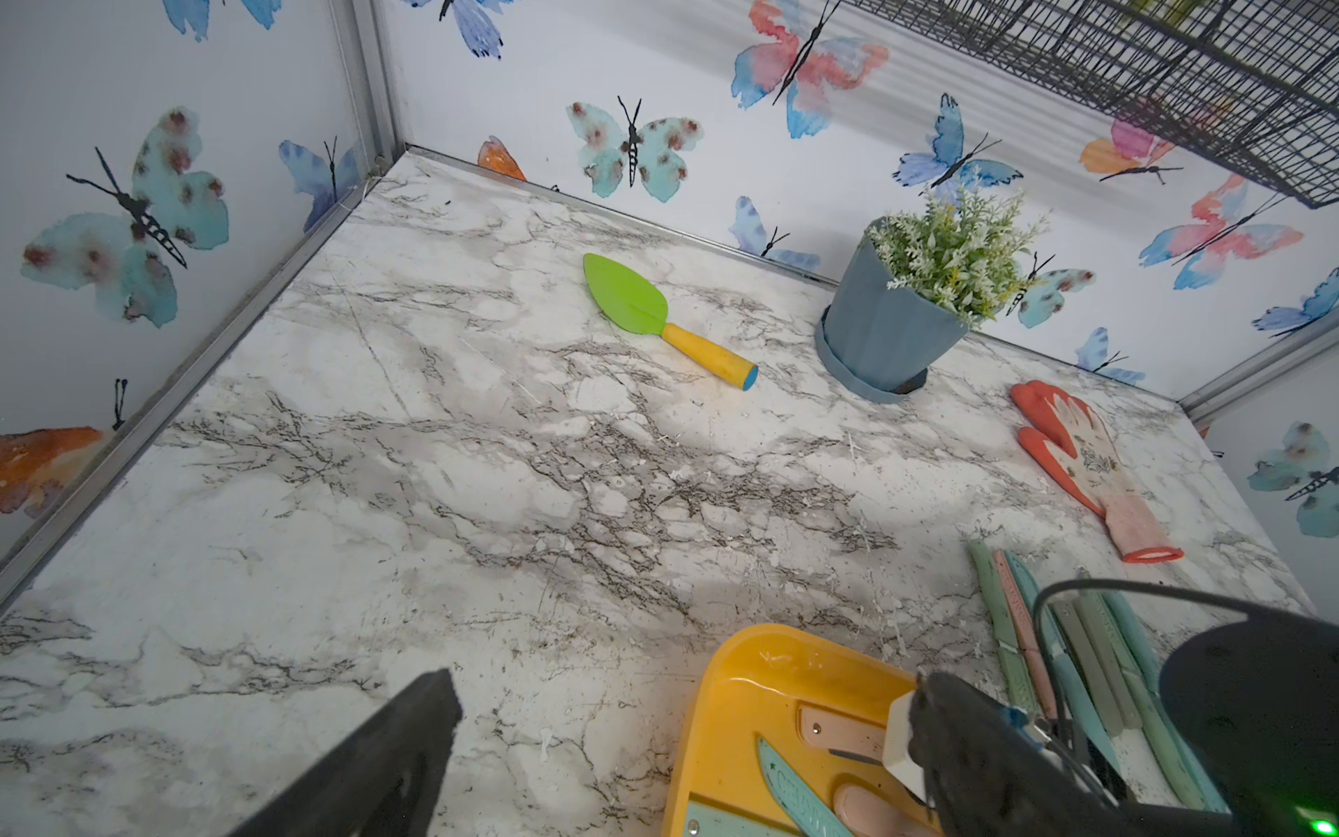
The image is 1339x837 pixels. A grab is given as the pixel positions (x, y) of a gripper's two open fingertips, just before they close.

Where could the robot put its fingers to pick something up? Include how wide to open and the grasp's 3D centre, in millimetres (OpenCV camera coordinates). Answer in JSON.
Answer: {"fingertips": [[668, 295], [671, 356]], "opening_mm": 82, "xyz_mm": [-6, -97, 476]}

